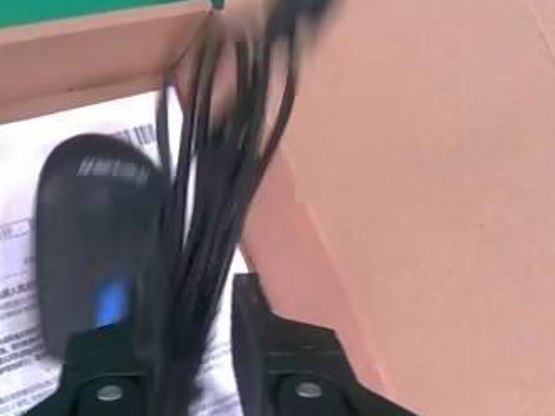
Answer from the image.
From where this photo was taken, how far away is the point at column 451, row 287? Use a full sentence.
Answer:
From the viewpoint of this photo, the point at column 451, row 287 is 34 cm away.
From where this photo was taken, how far away is the point at column 426, row 163? Use a full sentence.
Answer:
Measured from the camera, the point at column 426, row 163 is 36 cm away.
What's the distance to the point at column 331, row 44 from the camera position? Use a full sentence.
Answer:
The estimated depth of the point at column 331, row 44 from the camera is 35 cm.
Camera-to-point at column 475, row 239 range? Use a full sentence.
Answer:
The camera's distance to the point at column 475, row 239 comes out to 36 cm.
